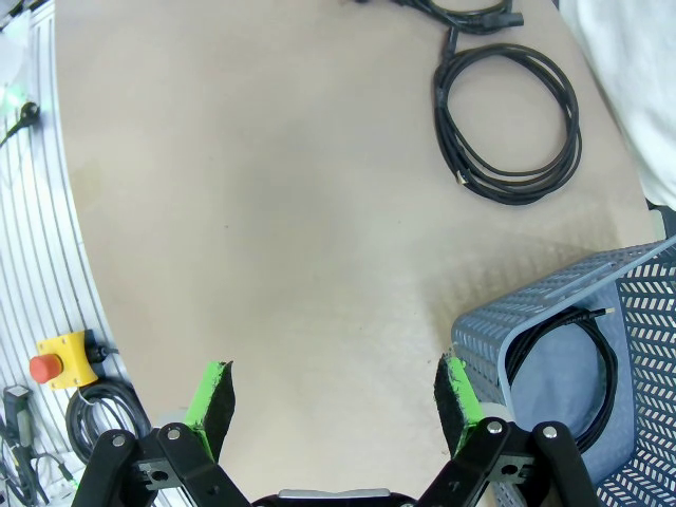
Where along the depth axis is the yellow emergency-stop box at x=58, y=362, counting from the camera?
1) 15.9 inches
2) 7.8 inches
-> 1
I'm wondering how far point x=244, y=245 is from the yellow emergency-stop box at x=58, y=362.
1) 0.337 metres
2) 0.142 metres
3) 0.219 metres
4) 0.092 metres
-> 1
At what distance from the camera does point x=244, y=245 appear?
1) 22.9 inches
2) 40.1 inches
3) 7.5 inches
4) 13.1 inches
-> 4
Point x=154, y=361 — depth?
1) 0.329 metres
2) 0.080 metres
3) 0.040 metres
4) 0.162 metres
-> 1
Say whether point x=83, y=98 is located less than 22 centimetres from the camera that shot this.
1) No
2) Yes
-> 1
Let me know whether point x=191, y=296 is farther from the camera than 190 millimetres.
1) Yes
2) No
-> 1
